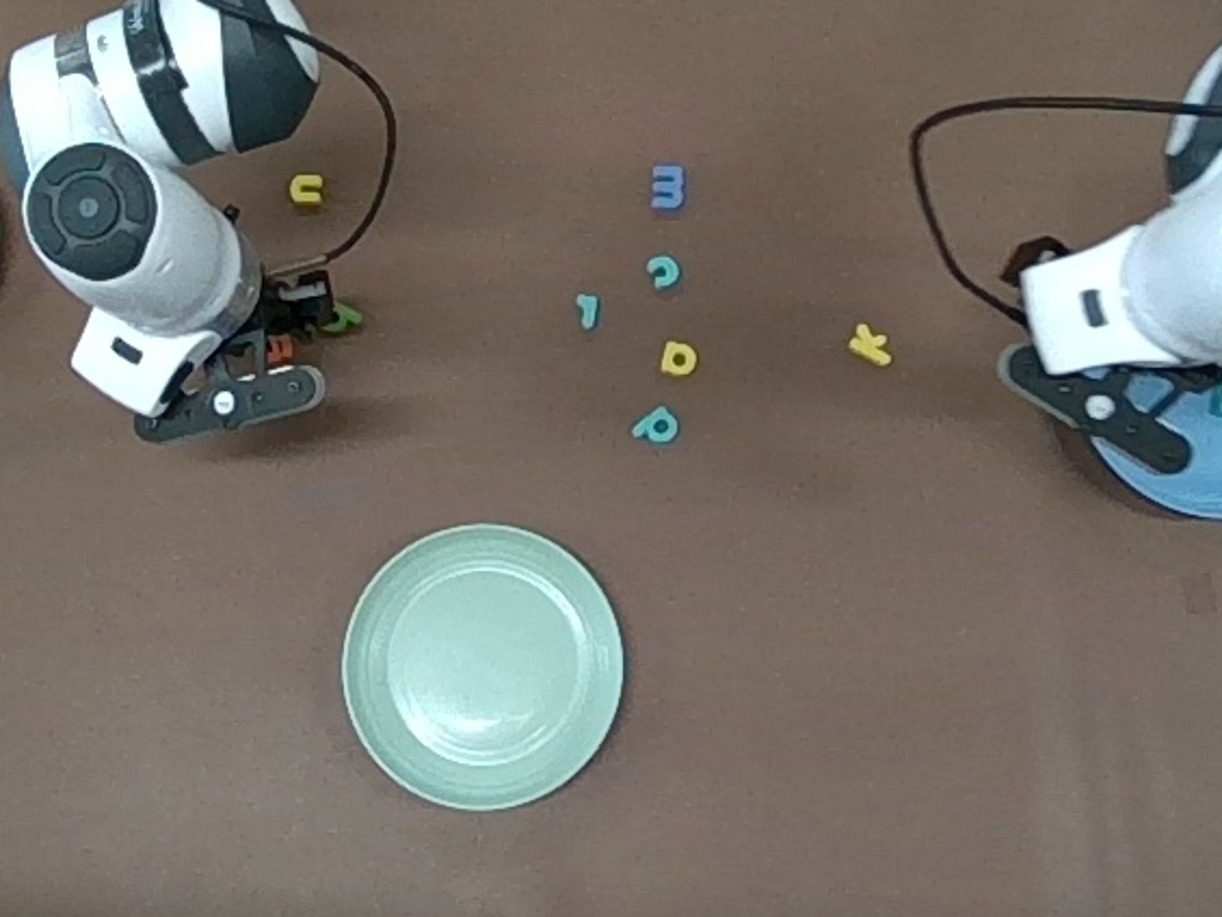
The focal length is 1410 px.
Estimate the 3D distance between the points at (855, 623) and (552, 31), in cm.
54.3
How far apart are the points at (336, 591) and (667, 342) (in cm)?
31.9
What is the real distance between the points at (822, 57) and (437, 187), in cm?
34.6
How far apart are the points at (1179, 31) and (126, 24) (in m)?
0.886
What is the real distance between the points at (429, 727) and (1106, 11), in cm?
81.7
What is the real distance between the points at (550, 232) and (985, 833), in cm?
54.8
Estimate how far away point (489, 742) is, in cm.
100.8
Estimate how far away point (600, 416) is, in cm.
109.3
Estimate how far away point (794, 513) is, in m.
1.067
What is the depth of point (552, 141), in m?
1.168
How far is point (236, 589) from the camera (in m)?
1.048
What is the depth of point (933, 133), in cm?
116.9
